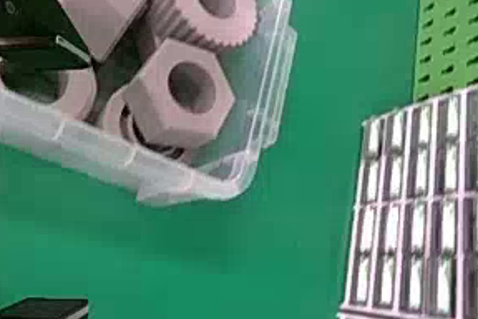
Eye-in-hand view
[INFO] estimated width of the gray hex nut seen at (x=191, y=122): 85 mm
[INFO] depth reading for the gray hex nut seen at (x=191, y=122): 322 mm
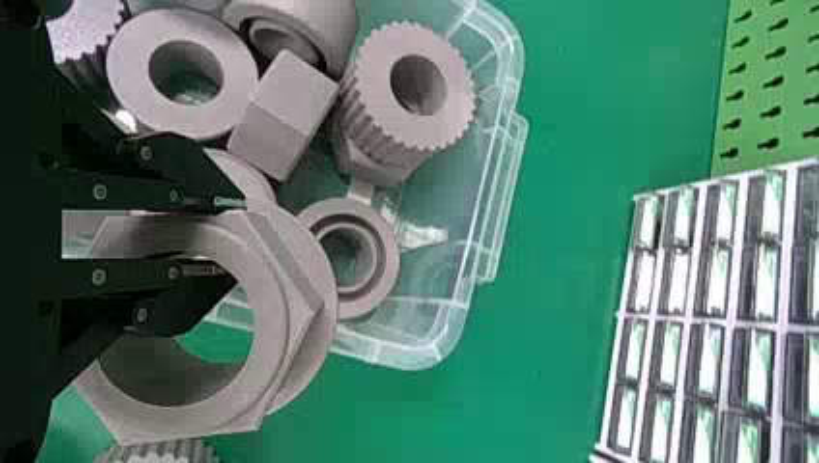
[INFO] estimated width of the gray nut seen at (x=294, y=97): 47 mm
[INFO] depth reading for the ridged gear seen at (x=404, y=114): 319 mm
